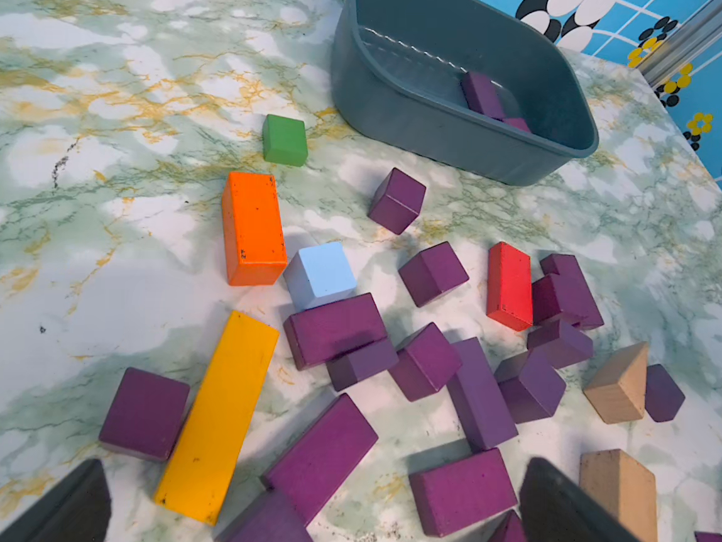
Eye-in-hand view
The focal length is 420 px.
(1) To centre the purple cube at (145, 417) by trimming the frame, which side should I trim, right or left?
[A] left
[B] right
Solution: [B]
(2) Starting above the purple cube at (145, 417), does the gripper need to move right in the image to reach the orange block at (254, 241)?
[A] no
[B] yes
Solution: [B]
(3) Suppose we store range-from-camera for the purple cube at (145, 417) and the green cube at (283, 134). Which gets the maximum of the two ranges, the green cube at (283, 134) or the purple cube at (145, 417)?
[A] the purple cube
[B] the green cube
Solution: [B]
